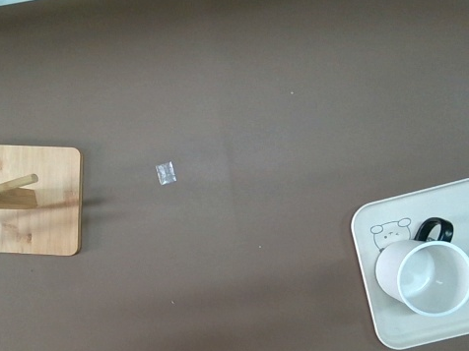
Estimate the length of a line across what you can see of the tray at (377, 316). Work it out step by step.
Actual span ≈ 22.2 cm
Edge pixels: (430, 188), (465, 334)
Apparent span = √((465 − 430)² + (334 − 188)²) = 150 px
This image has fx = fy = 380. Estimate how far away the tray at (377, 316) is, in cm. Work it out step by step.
Depth = focal length × actual span / apparent span = 380 × 22.2 / 150 = 56.2 cm
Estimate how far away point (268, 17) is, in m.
0.548
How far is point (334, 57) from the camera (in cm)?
54.7
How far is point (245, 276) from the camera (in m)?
0.564
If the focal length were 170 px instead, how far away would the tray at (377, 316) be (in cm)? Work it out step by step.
Depth = focal length × actual span / apparent span = 170 × 22.2 / 150 = 25.2 cm
